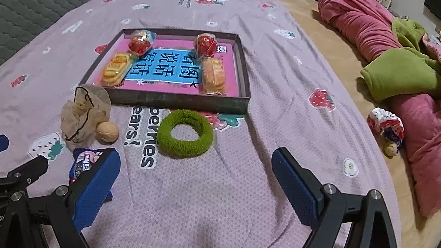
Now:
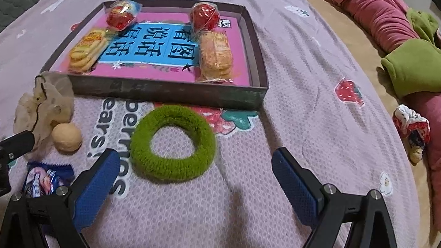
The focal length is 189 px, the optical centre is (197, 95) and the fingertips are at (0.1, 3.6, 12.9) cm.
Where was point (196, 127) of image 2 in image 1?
[200, 123]
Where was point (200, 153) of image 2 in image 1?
[203, 139]
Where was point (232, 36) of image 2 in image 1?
[227, 59]
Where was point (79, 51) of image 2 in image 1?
[110, 70]
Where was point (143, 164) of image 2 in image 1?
[167, 145]
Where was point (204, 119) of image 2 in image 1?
[206, 119]
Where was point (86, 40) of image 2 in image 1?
[114, 62]
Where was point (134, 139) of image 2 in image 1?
[160, 131]
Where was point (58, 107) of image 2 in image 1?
[104, 111]
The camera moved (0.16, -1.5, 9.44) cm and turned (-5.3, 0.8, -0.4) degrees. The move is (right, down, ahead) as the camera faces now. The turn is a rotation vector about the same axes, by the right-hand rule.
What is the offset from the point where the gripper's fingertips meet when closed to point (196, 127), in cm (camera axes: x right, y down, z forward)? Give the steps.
Match in image 1: (200, 123)
Lens distortion: small
Corrected for the turn = (200, 123) rotated by (5.3, -0.8, 0.4) degrees = (197, 105)
Parallax in y = 105 − 127 = -22 px
Pixels from centre = 105 − 95 = 10 px
Depth = (focal length × move down − pixels from centre × move ahead) ÷ parallax = (189 × (-1.5) − 10 × 9.44) ÷ (-22) = (-283.5 − 94.4) ÷ (-22) = -377.9 ÷ (-22) = 17.2 cm
Right of the camera = (x − centre x) × depth ÷ focal length = (196 − 197) × 17.2 ÷ 189 = -0.1 cm
Down from the camera = (y − centre y) × depth ÷ focal length = (127 − 95) × 17.2 ÷ 189 = 2.9 cm
From the fingertips = (right, down, depth) − fingertips = (-0.1, 2.9, 17.2) − (0.1, 3.6, 12.9) = (-0.2, -0.7, 4.3) cm
Would the fingertips close on that exact spot? no
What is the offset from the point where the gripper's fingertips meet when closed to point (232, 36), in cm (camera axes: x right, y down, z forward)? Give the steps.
Match in image 1: (227, 59)
Lens distortion: small
Corrected for the turn = (227, 59) rotated by (5.3, -0.8, 0.4) degrees = (225, 41)
Parallax in x = 225 − 232 = -7 px, too small to triangulate
Depth by eye ≈ 30.9 cm
Right of the camera ≈ 6.0 cm
Down from the camera ≈ -10.2 cm
From the fingertips = (right, down, depth) − fingertips = (6.0, -10.2, 30.9) − (0.1, 3.6, 12.9) = (5.9, -13.8, 18.0) cm
Would the fingertips close on that exact spot? no
